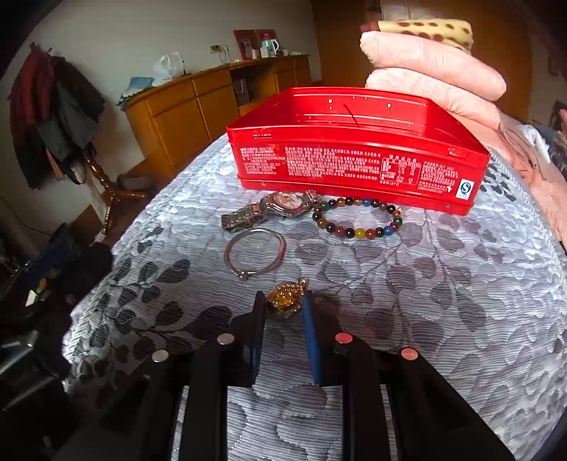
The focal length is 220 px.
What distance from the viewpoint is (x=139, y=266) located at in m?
0.169

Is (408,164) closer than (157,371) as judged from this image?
No

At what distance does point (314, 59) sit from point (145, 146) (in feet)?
10.740

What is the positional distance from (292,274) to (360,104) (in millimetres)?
320

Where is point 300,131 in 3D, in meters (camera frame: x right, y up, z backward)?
(0.013, 0.087, -0.157)

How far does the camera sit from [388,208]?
17.1 centimetres

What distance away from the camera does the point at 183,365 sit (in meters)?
0.063

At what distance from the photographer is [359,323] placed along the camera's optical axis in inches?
4.54

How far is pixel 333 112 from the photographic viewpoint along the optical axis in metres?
0.322

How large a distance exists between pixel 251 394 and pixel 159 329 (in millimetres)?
79

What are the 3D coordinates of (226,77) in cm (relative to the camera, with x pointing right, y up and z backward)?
(-46.3, 132.9, -135.2)

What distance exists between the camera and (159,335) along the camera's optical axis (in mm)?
122

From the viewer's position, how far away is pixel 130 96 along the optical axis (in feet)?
3.061

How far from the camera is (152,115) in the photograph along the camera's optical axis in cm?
104.6

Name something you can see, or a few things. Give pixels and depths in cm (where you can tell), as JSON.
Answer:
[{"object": "bedspread", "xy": [443, 284], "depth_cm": 12.0}, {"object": "open red tin", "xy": [354, 167], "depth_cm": 16.6}, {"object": "gold pendant", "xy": [285, 300], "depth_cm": 12.6}, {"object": "silver bangle", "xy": [254, 256]}, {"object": "silver watch", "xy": [269, 209], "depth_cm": 17.4}, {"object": "coloured bead bracelet", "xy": [358, 218]}]

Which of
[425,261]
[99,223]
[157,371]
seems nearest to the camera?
[157,371]

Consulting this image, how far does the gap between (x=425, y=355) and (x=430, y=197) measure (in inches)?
5.25

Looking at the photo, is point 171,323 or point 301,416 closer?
point 301,416
